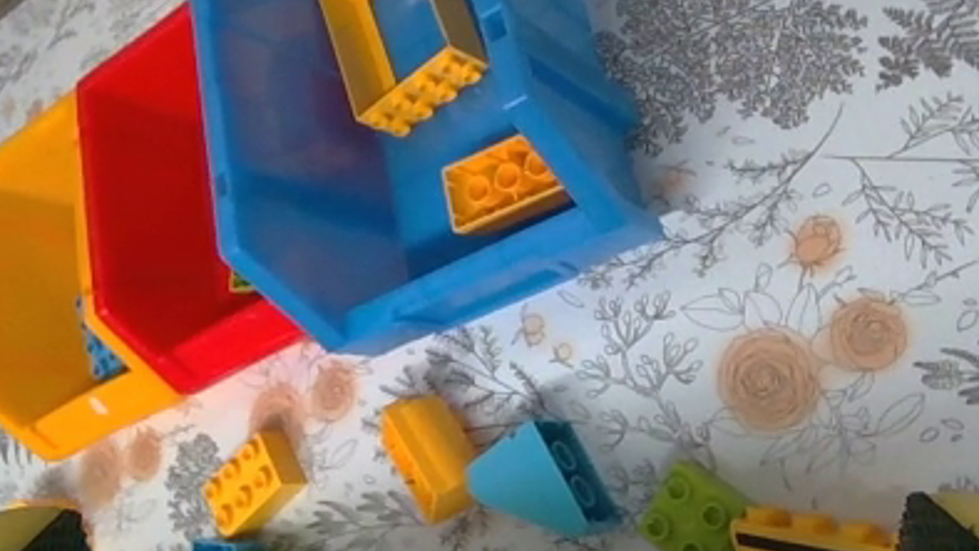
If horizontal pixel positions are counted from the image's left edge, is the small green brick seen at (x=687, y=522)'s value smaller or larger than the gripper's?
larger
To line up the gripper with the small green brick seen at (x=687, y=522), which way, right or left, should the gripper be moved in the camera's view?
right
